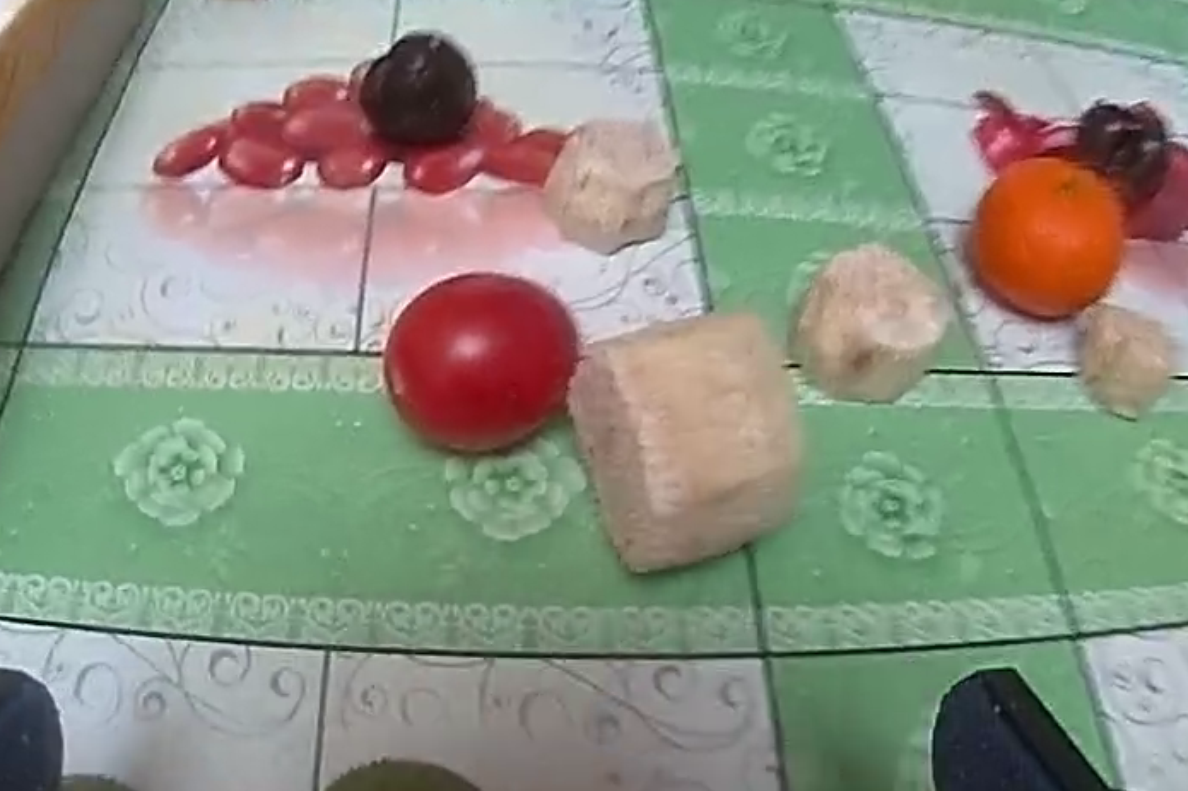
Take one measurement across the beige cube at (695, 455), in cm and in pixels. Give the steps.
True span ~ 3.5 cm
Edge pixels: (661, 327), (722, 553)
Apparent span = sqrt((722 - 661)**2 + (553 - 327)**2) = 234 px
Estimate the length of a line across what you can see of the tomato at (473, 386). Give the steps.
True span ~ 2.9 cm
Edge pixels: (461, 450), (497, 274)
Apparent span = sqrt((497 - 461)**2 + (450 - 274)**2) = 180 px
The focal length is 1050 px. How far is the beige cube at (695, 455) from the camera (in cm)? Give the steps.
Distance = focal length * true span / apparent span = 1050 * 3.5 / 234 = 15.7 cm
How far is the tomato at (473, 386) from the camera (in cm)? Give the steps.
Distance = focal length * true span / apparent span = 1050 * 2.9 / 180 = 16.9 cm
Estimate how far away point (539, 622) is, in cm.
15.9
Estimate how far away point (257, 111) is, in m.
0.242
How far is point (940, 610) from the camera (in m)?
0.161
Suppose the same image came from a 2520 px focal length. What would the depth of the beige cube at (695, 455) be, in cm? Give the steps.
Distance = focal length * true span / apparent span = 2520 * 3.5 / 234 = 37.7 cm
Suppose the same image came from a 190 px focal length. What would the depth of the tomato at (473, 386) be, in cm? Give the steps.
Distance = focal length * true span / apparent span = 190 * 2.9 / 180 = 3.1 cm
